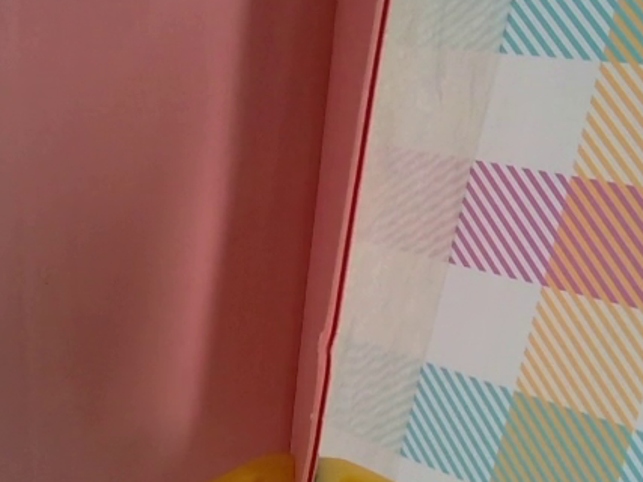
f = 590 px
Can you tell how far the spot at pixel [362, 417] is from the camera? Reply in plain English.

From the viewpoint of this photo, the spot at pixel [362, 417] is 40.1 centimeters away.

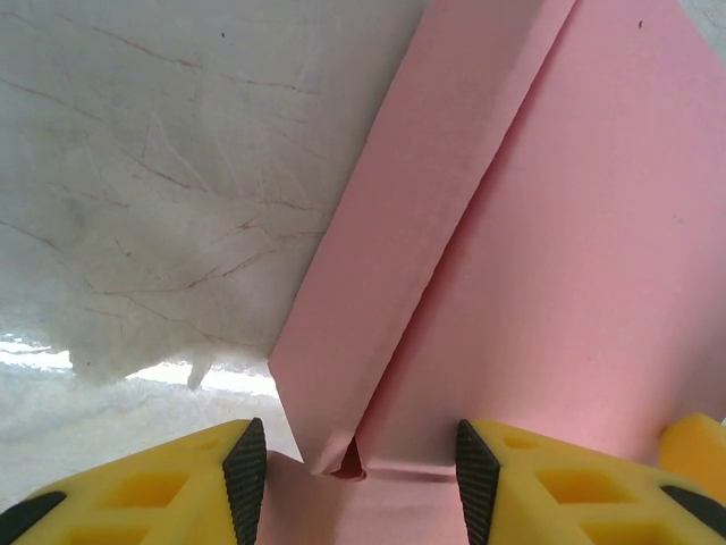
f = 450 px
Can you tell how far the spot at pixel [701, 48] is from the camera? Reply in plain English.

From the viewpoint of this photo, the spot at pixel [701, 48] is 9.5 centimeters away.

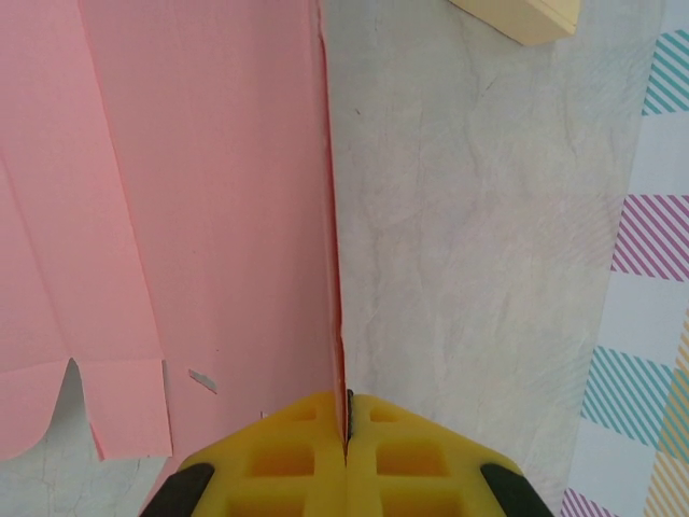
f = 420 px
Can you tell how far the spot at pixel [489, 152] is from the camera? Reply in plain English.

From the viewpoint of this photo, the spot at pixel [489, 152] is 34.4 centimeters away.

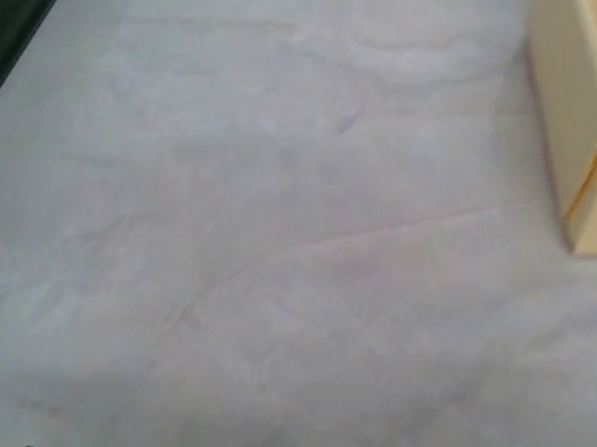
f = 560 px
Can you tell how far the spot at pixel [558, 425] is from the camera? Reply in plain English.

From the viewpoint of this photo, the spot at pixel [558, 425] is 12.7 centimeters away.

